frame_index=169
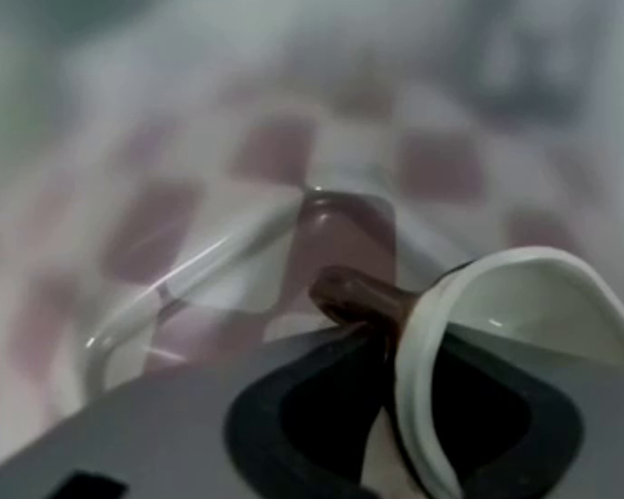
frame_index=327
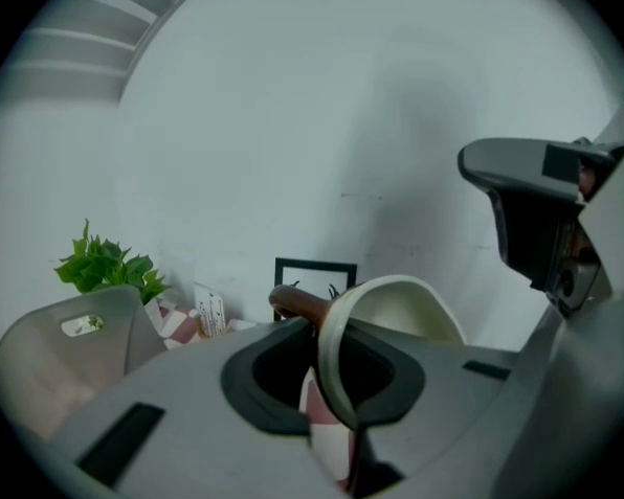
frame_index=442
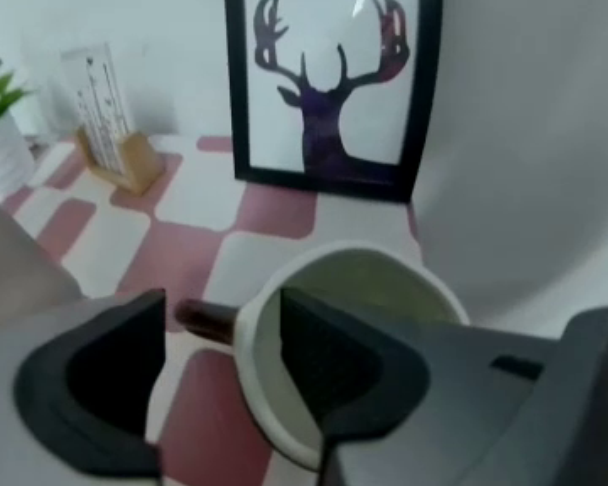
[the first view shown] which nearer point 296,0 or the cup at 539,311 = cup at 539,311
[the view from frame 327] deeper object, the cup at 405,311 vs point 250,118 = point 250,118
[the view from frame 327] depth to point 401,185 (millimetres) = 220
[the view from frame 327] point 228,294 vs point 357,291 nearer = point 357,291
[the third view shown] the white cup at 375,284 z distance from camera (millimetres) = 132
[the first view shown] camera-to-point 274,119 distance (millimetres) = 235
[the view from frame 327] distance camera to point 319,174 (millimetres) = 241
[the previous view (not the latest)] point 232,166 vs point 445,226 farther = point 232,166
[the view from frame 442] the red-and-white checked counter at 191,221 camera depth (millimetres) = 206
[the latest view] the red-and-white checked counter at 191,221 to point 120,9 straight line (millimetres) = 252
